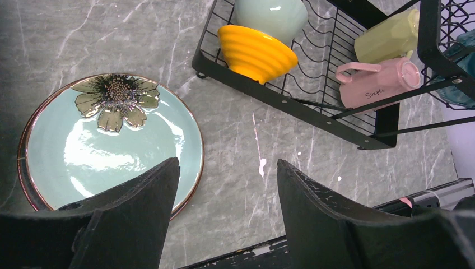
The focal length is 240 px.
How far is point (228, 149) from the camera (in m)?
0.394
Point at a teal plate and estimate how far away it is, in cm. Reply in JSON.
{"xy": [99, 135], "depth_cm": 30.5}
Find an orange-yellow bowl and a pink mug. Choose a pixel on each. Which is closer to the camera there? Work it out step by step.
Orange-yellow bowl: at (259, 57), depth ≈ 32.0 cm
Pink mug: at (383, 79), depth ≈ 40.3 cm
Depths: 32.0 < 40.3
Closer to the camera: orange-yellow bowl
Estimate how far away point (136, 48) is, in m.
0.359
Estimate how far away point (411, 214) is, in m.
0.537
